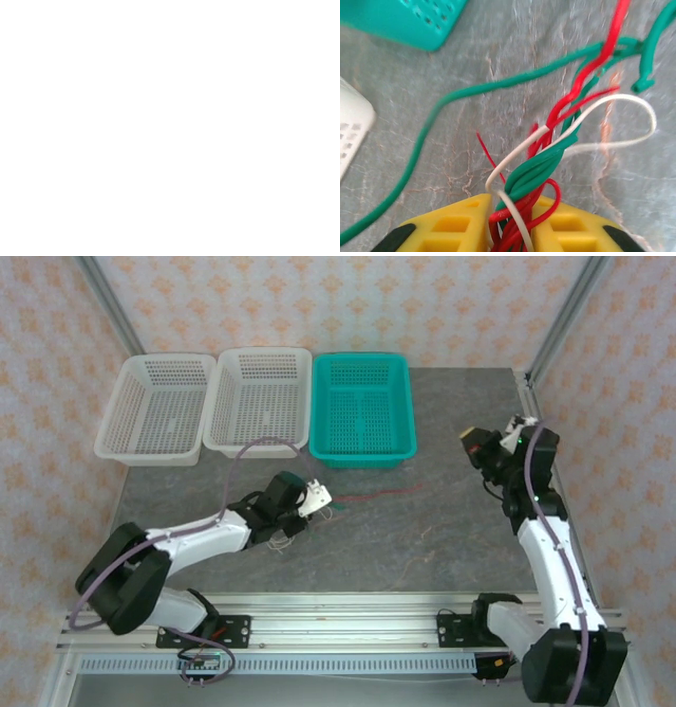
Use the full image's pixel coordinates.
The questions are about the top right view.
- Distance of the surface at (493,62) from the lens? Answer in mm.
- Approximately 165 mm.
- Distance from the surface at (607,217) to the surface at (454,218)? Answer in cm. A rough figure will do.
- The distance is about 10 cm.
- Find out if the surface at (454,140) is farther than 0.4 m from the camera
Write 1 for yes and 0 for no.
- 0
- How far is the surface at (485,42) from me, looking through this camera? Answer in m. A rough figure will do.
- Somewhere near 0.17 m.
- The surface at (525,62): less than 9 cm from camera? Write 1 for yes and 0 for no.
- 0
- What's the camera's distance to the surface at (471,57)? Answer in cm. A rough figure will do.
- It's roughly 17 cm from the lens.
